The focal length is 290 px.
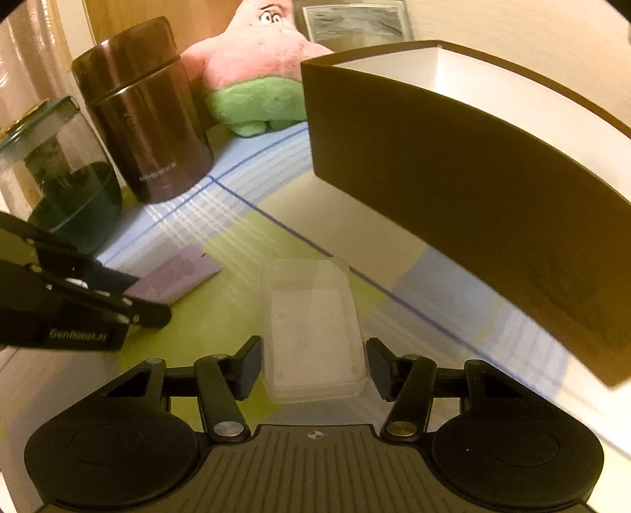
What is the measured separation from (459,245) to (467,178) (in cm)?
5.6

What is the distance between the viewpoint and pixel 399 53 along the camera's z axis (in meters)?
0.248

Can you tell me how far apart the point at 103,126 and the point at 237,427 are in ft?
0.976

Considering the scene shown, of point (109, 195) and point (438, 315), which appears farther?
point (109, 195)

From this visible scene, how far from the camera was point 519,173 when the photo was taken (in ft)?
0.399

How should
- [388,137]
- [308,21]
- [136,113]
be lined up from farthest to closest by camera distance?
[308,21] → [136,113] → [388,137]

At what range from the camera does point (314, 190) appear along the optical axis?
27.0cm

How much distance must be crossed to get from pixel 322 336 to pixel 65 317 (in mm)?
132

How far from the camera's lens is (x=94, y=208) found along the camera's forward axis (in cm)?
21.9

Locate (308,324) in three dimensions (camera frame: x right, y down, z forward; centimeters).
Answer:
(-0.3, 2.6, 14.6)

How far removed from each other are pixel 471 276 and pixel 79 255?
28.1cm

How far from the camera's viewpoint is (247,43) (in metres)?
0.249

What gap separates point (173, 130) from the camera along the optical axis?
24.1 cm

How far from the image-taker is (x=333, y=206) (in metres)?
0.255

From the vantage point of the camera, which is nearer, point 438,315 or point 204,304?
point 438,315

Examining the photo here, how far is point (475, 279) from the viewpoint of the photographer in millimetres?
197

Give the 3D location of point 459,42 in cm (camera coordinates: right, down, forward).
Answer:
(25.9, -41.2, 35.8)

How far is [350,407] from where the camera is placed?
15.6 cm

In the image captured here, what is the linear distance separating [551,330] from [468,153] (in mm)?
137

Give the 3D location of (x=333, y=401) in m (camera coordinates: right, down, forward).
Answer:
(0.011, 0.074, 0.159)

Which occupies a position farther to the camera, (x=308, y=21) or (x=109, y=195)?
(x=308, y=21)

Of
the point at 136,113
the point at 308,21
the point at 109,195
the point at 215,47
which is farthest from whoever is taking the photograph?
the point at 308,21

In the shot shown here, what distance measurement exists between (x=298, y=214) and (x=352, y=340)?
145mm
